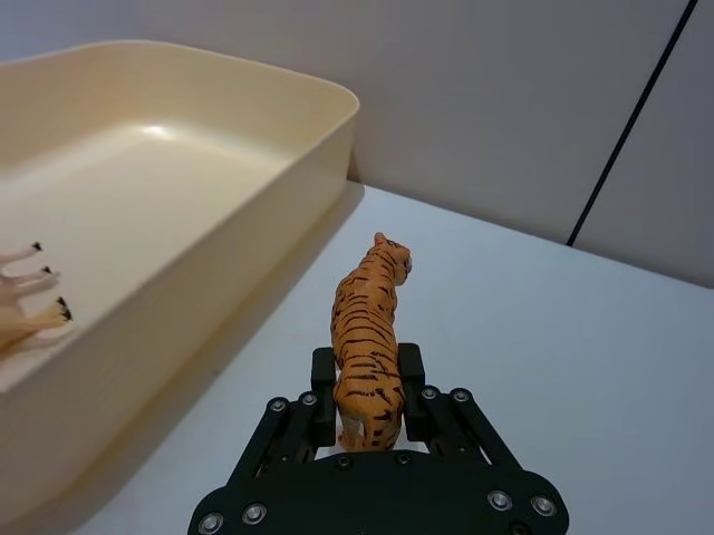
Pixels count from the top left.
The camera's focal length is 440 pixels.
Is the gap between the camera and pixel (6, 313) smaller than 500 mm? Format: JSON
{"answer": true}
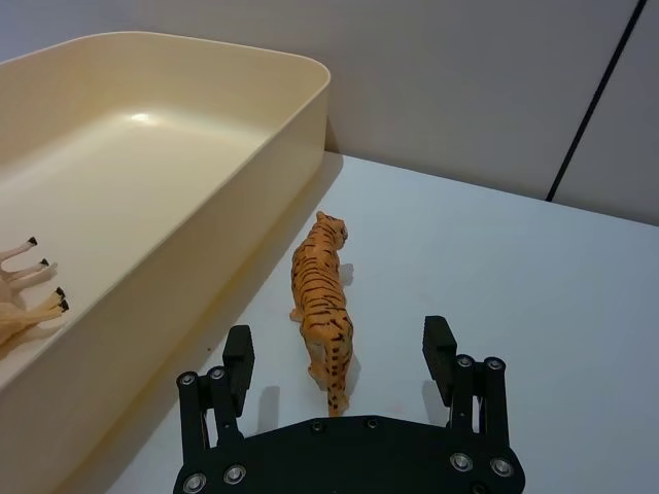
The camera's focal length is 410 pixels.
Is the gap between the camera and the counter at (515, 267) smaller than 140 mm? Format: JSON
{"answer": false}
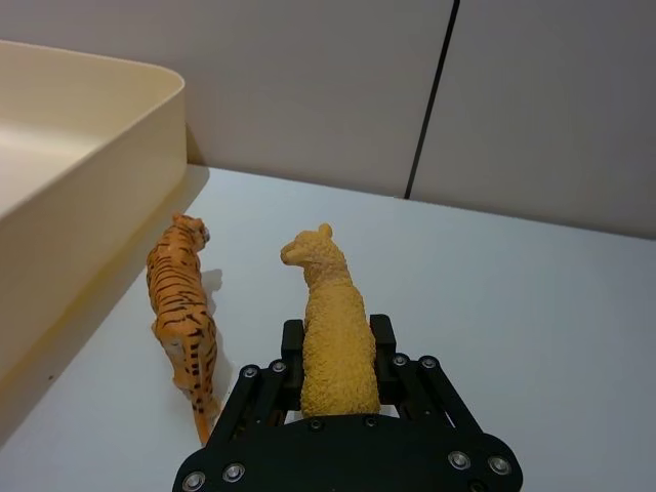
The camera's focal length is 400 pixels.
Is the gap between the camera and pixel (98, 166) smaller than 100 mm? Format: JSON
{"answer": false}
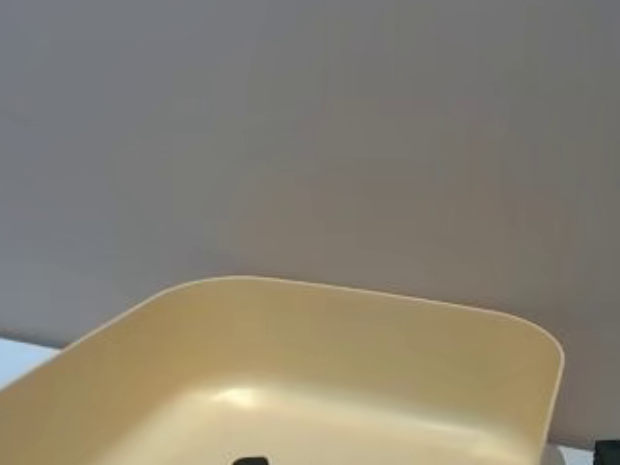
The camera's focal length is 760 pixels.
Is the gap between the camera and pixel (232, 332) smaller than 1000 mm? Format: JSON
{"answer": true}
